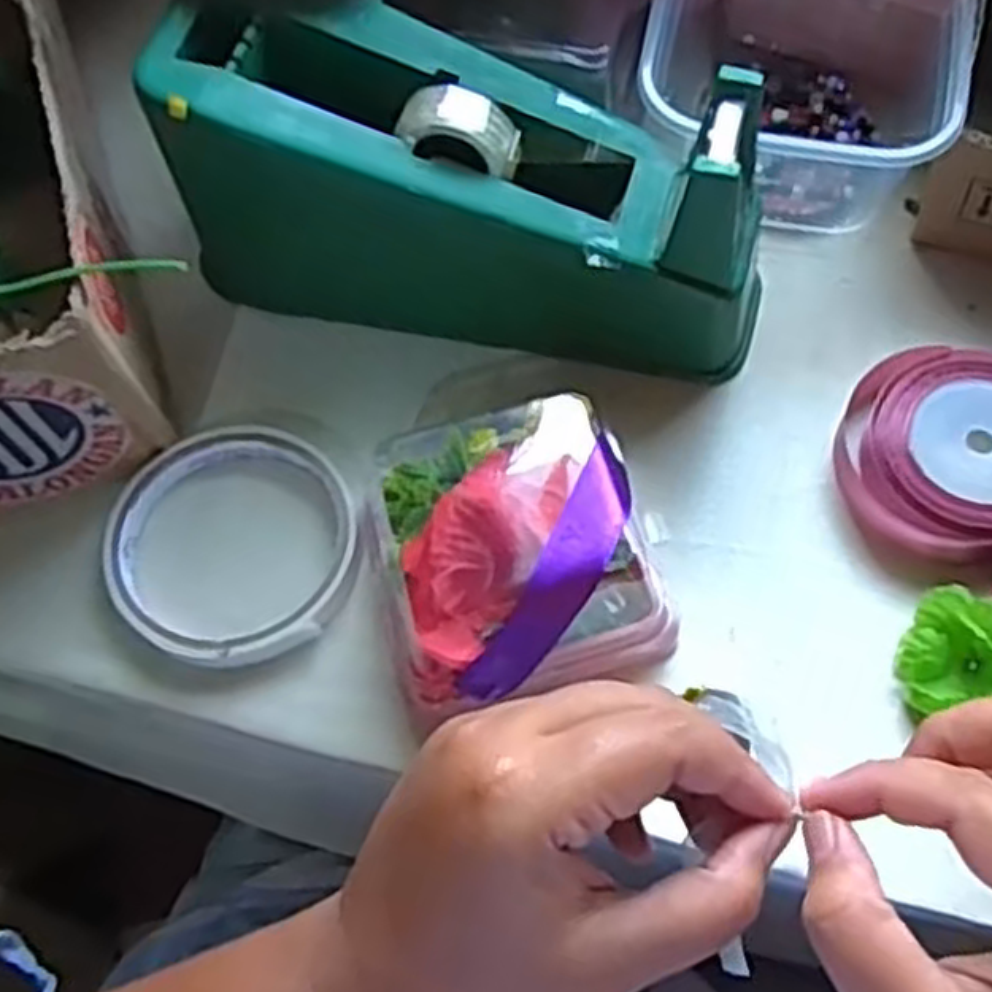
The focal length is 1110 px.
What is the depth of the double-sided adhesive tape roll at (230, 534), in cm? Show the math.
Edge pixels: (101, 551), (360, 551)
Actual span ≈ 9.1 cm
Span in pixels = 360 - 101 = 259 px
Depth = focal length × actual span / span in pixels = 1110 × 9.1 / 259 = 39.0 cm
